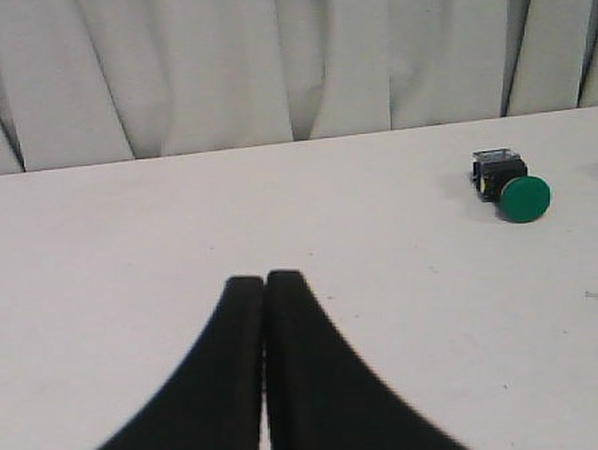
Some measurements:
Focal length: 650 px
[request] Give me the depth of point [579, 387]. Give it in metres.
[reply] 0.375
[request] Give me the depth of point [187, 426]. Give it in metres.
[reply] 0.074
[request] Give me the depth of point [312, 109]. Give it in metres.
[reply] 0.668
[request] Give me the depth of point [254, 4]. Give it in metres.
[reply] 0.586
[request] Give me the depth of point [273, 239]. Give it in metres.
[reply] 0.527
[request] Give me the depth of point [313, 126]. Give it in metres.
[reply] 0.674
